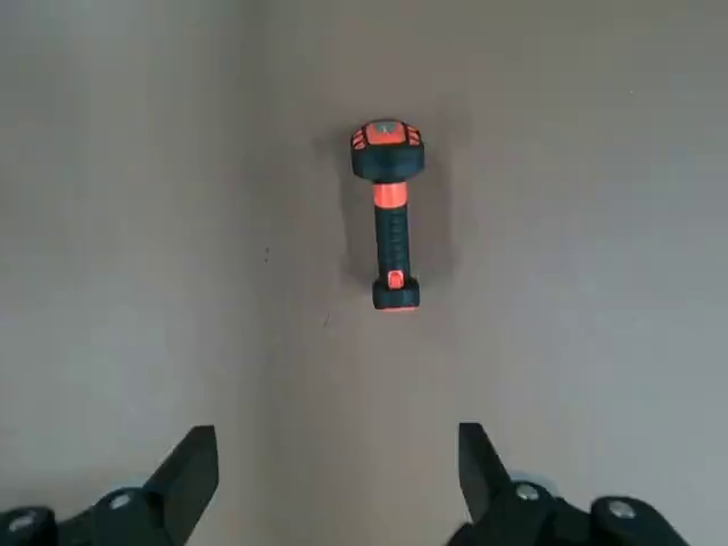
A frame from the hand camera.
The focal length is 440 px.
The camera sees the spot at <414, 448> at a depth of 0.519 meters.
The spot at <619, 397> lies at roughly 0.503 meters from the camera.
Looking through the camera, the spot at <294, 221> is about 0.486 meters away.
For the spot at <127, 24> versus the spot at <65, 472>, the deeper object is the spot at <65, 472>.
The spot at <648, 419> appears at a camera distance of 0.505 meters.
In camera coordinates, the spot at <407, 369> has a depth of 0.506 meters.
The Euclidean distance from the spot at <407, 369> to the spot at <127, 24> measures 0.481 meters.
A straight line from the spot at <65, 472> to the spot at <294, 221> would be 0.423 meters long.
